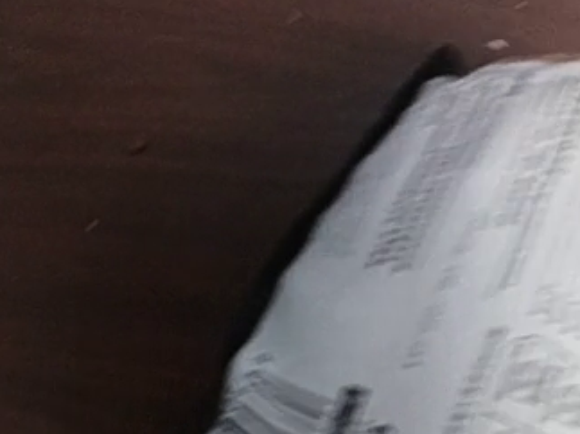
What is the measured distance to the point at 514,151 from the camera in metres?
0.178

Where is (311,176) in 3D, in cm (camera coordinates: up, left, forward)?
(2.0, -1.1, 30.4)

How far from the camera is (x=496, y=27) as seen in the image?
0.368 m

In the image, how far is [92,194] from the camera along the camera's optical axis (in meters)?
0.285

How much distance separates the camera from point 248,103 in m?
0.317

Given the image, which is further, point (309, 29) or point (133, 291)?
point (309, 29)

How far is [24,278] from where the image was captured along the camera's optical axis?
26.4cm

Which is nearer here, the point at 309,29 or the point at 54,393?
the point at 54,393

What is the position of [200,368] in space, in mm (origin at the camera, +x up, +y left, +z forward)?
(-66, 40, 259)

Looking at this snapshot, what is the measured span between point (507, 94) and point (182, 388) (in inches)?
7.02

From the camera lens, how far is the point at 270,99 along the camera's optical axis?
31.9cm

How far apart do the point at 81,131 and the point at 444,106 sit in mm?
186

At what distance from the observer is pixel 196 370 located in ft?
0.847

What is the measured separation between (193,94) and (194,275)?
10.0 centimetres

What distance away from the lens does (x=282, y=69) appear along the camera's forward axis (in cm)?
32.9

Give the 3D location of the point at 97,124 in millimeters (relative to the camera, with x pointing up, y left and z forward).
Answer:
(49, 99, 301)

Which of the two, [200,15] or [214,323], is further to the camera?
[200,15]

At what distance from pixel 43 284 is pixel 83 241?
0.027 m

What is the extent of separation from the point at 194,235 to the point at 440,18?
0.209 meters

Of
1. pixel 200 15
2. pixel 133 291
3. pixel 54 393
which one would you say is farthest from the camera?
pixel 200 15

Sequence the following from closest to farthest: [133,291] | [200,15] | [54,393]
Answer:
[54,393] < [133,291] < [200,15]

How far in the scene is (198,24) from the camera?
1.097 feet

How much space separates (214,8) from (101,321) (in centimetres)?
19.1
